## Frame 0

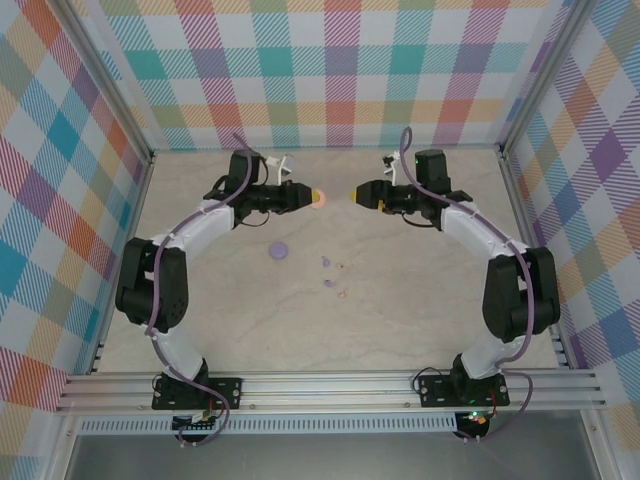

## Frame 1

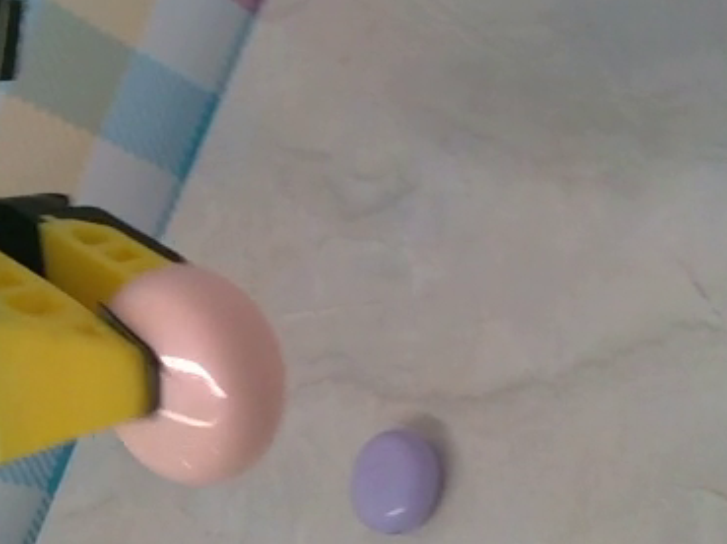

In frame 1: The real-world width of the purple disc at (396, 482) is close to 4.7 cm.
